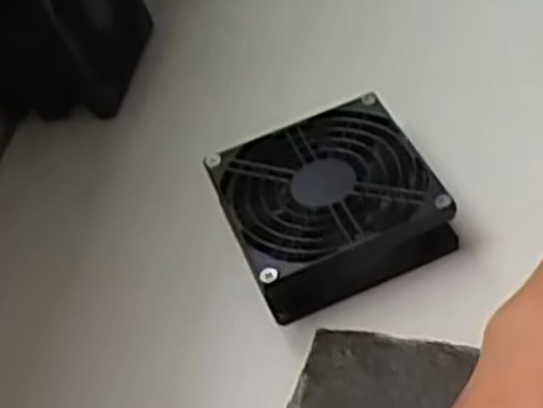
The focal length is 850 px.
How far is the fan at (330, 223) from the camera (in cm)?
39.7
